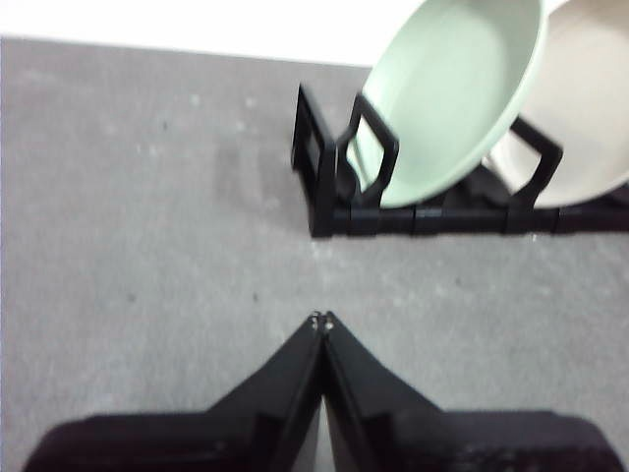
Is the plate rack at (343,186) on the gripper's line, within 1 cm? no
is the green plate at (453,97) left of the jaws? no
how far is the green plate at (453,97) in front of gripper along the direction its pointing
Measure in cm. 25.4 cm
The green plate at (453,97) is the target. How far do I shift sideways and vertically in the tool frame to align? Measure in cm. right: 10.4 cm, then up: 5.0 cm
